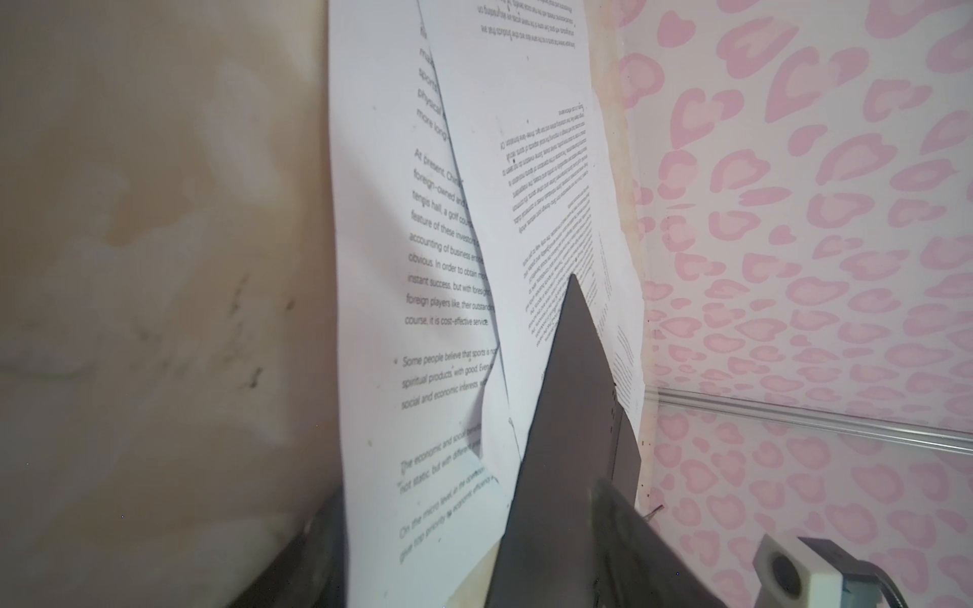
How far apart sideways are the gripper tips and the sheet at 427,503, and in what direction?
0.016 meters to the left.

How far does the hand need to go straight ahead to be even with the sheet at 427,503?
Roughly 0.020 meters.

